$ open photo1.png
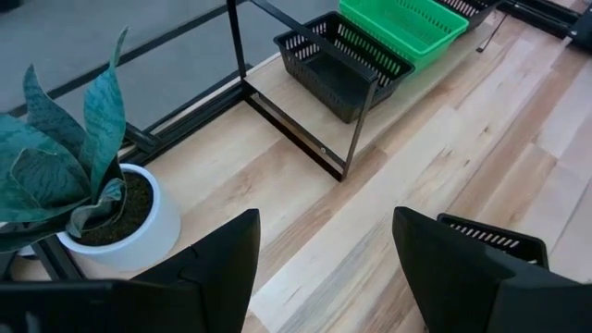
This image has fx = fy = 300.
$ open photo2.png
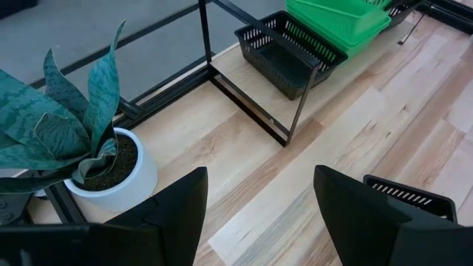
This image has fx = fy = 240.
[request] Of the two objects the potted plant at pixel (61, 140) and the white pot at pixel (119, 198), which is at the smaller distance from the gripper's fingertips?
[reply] potted plant
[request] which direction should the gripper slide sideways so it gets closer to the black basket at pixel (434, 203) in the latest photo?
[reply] right
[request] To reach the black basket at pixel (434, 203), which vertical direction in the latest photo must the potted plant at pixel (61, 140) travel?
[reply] down
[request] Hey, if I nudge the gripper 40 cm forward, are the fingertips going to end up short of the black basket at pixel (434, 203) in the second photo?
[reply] no
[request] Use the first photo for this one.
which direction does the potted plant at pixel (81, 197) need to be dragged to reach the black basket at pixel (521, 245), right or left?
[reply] right
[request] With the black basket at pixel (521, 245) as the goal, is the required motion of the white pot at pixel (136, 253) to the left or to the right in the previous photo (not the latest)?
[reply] right
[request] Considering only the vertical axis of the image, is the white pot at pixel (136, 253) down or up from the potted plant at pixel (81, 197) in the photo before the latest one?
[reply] down
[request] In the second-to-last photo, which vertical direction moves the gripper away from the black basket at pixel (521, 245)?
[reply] up
